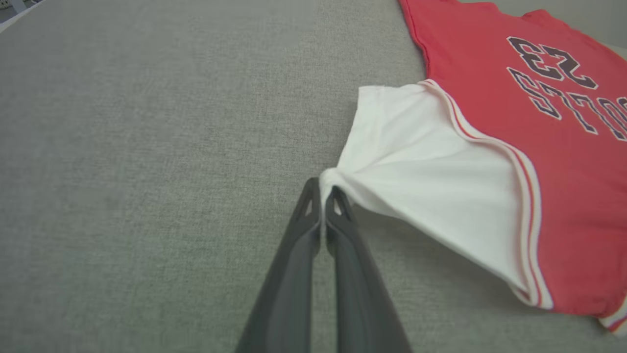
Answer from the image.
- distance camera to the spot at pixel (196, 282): 113 mm
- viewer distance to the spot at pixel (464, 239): 128 mm
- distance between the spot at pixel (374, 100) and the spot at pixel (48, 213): 202 mm
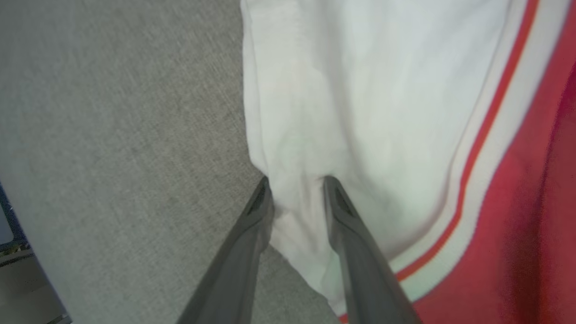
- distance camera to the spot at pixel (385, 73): 87 mm
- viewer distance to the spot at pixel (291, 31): 92 mm
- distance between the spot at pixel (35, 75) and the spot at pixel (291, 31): 134 mm
